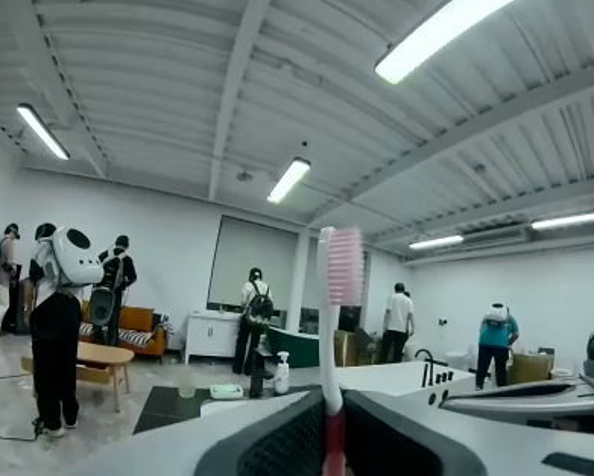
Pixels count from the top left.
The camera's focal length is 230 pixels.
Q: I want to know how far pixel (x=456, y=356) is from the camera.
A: ~3.45 m.
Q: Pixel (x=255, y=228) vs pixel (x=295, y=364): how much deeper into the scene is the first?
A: ~1.05 m.
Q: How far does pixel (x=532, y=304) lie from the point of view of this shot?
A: ~2.81 m.
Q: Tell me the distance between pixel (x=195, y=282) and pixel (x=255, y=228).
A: ~1.55 m.
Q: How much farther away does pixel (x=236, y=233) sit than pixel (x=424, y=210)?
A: ~0.85 m.
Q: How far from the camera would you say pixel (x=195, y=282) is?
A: ~3.97 m.
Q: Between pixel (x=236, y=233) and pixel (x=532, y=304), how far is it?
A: ~5.87 m.
